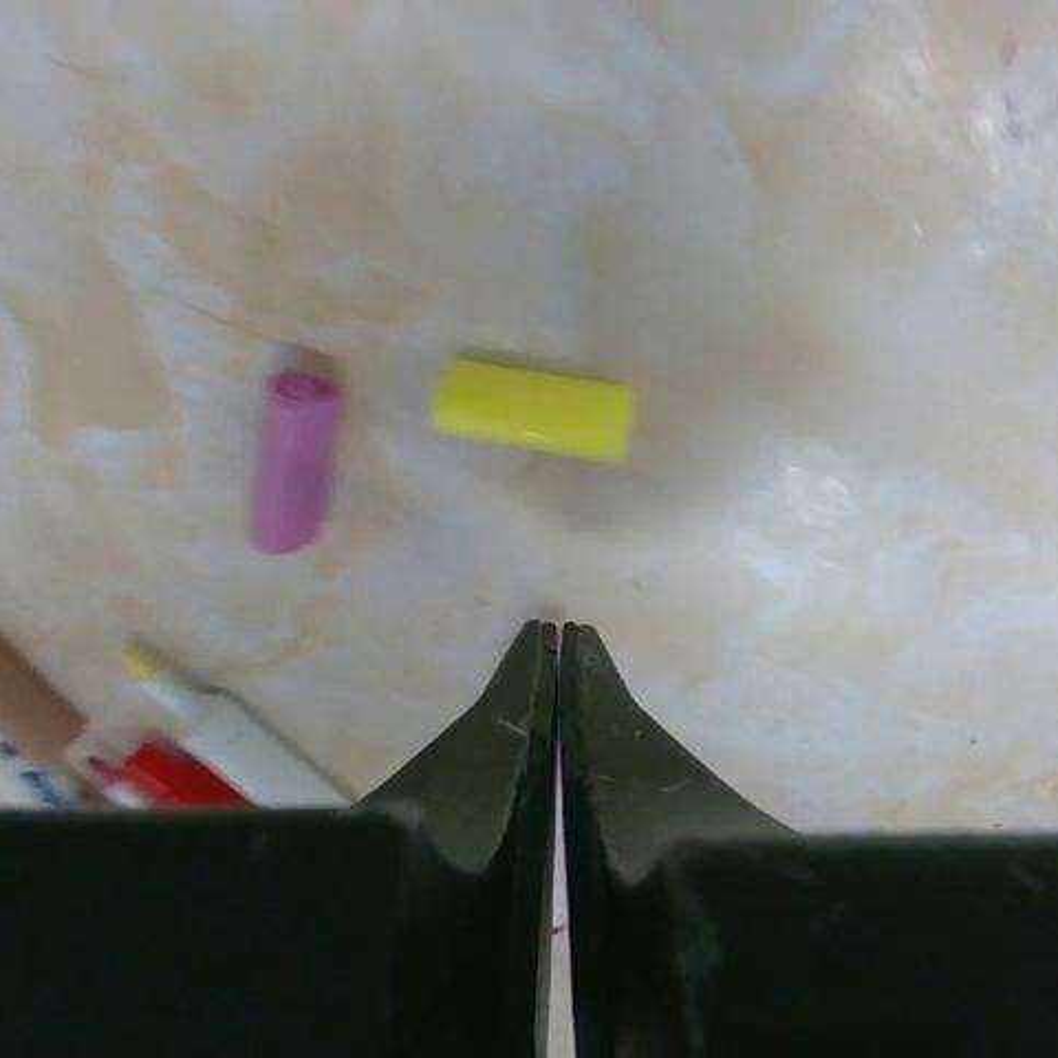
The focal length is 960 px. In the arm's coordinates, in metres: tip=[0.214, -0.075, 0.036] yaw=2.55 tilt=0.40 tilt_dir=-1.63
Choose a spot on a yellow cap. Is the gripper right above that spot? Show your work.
Yellow cap: at (554, 413)
Going straight down, the gripper lands at: (590, 568)
Error right in the picture: about -0.004 m
Error up in the picture: about 0.033 m
Picture right, in the arm's axes = (cos(yaw), sin(yaw)) = (cos(2.55), sin(2.55)) = (-0.830, 0.558)
Picture up, in the arm's axes = (-sin(yaw), cos(yaw)) = (-0.558, -0.830)
Move = error right * picture right + error up * picture up = -0.004 * (-0.830, 0.558) + 0.033 * (-0.558, -0.830) = (-0.015, -0.030) m
New position = tip + move = (0.214, -0.075) + (-0.015, -0.030) = (0.199, -0.105) m
Length of the move = sqrt((-0.015)^2 + (-0.030)^2) = 0.034 m
Lined up (within 0.02 m)? 0.034 >= 0.02, so no
